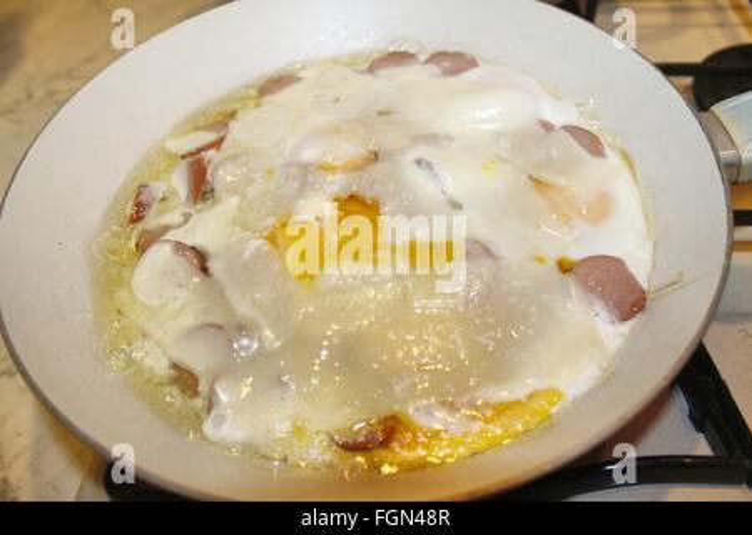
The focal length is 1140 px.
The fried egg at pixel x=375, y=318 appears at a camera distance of 39.9 cm.
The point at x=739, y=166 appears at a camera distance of 42.6 cm.
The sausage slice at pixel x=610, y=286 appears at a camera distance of 40.3 cm.
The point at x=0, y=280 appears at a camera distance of 40.1 cm.
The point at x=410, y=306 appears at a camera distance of 40.0 cm.
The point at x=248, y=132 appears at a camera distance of 47.8 cm.
